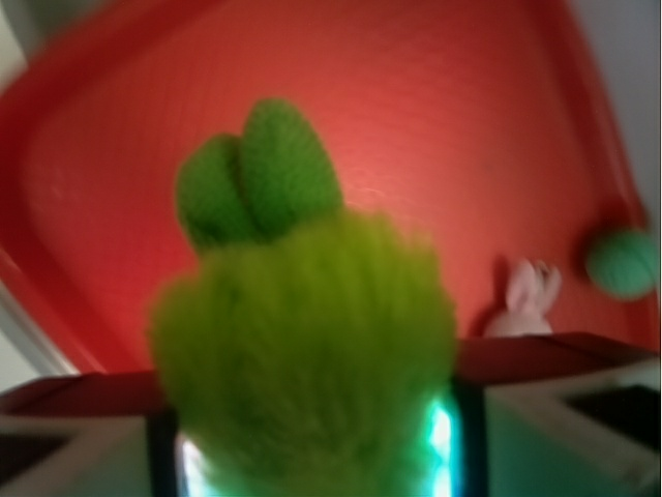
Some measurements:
How far from the camera would you say the point at (21, 216) is, in inches?
about 5.9 in
Find the distance between the pink plush bunny at (528, 300) and the camera. Use inches.
about 7.2 in
what depth is the point at (127, 213) at
Use inches.
about 6.2 in
From the camera's point of view, which is nearer: the point at (532, 254) or the point at (428, 94)?
the point at (428, 94)
what is distance of the point at (90, 53) to the camera
Use inches.
about 5.4 in
Camera distance of the point at (307, 108), in inches?
about 6.1 in
